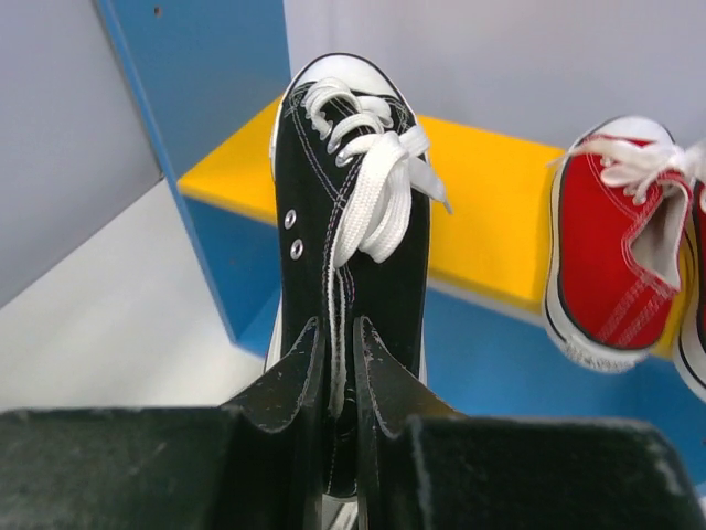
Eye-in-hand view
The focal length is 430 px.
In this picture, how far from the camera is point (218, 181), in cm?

37.7 centimeters.

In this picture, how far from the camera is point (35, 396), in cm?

53.2 centimeters.

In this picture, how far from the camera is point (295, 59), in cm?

60.1 centimeters.

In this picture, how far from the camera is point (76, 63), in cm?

66.6 centimeters.

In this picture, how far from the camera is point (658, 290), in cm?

22.4 centimeters.

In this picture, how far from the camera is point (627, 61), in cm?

43.5 centimeters.

